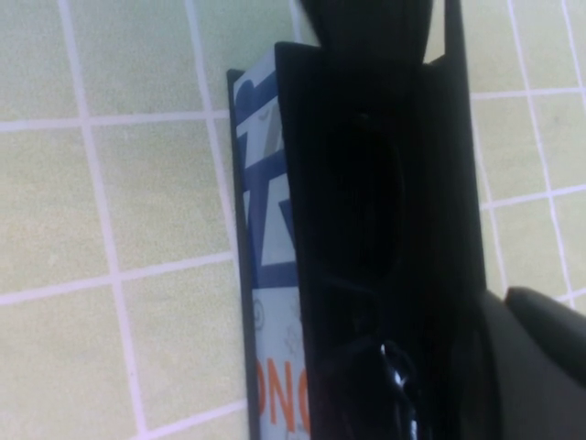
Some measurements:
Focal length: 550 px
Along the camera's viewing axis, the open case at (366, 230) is 18.0 cm out.
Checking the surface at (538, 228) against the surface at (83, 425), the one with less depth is the surface at (83, 425).
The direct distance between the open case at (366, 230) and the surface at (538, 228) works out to 11.0 cm.
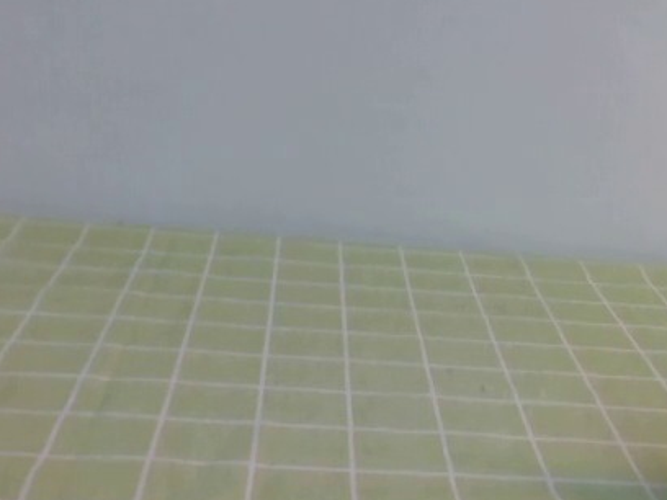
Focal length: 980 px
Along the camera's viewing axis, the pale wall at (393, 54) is 71.9 cm out.
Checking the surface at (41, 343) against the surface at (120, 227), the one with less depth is the surface at (41, 343).
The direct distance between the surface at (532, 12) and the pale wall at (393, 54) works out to 10.4 cm.
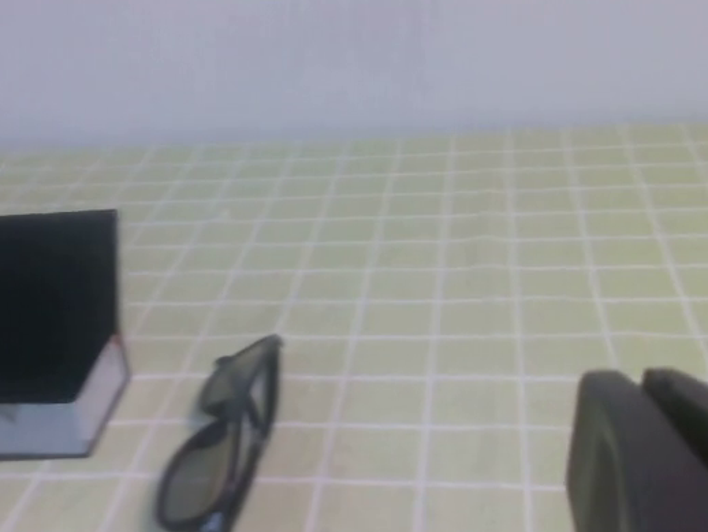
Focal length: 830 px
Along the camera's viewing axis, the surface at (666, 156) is 65.2 cm out.
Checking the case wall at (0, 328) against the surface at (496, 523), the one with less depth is the surface at (496, 523).
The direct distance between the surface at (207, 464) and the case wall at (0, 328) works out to 14.0 cm.
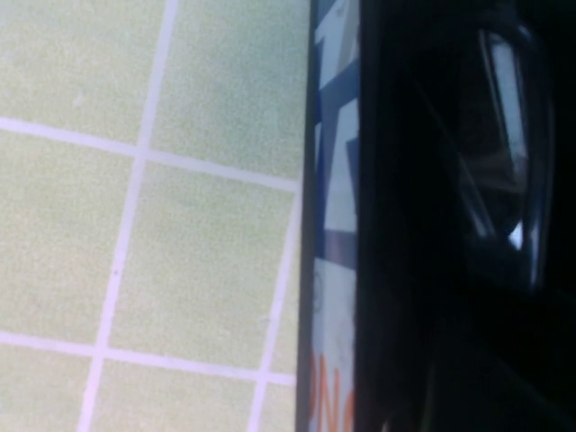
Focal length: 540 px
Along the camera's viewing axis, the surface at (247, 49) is 13.7 cm out.
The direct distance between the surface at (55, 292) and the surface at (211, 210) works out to 4.2 cm.
